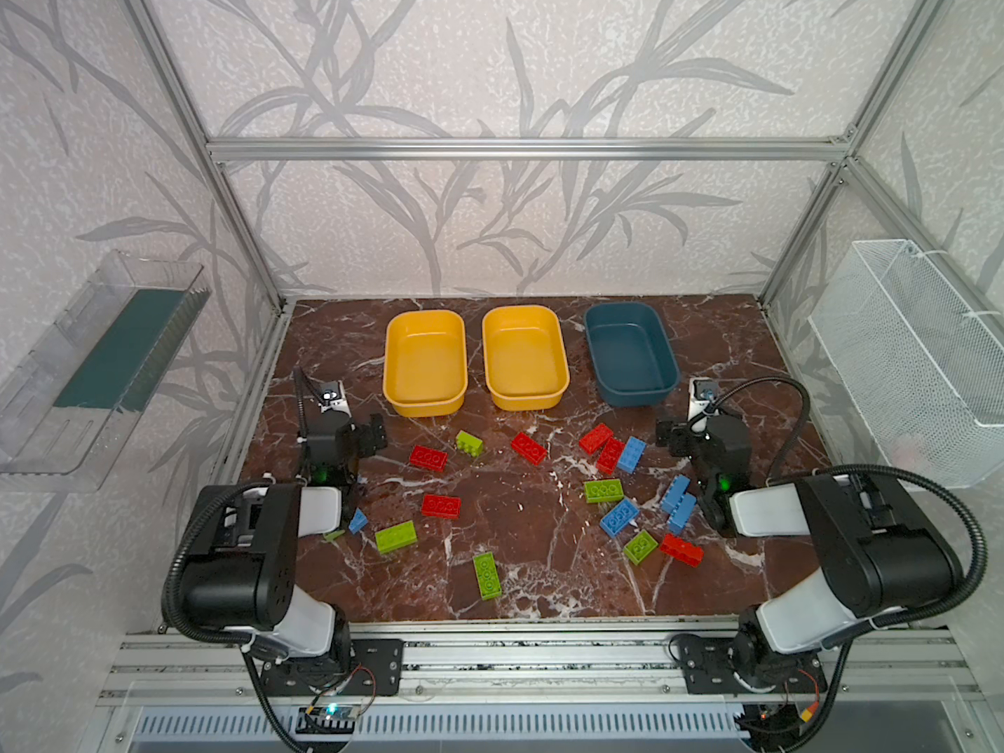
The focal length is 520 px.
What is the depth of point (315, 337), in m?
1.164
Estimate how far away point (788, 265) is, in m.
1.162
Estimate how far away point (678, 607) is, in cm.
80.7
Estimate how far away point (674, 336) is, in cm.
116.4
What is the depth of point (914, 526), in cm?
48.0
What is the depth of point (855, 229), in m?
0.987
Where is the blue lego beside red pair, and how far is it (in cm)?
(635, 447), 96.4 cm
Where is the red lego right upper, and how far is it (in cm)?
(592, 440), 97.8 cm
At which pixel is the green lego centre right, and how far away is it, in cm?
(597, 492), 90.9 cm
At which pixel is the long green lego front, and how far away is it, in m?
(488, 574), 0.818 m
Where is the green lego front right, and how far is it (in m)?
(643, 545), 0.851 m
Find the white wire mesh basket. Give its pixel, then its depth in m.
(947, 401), 0.635 m
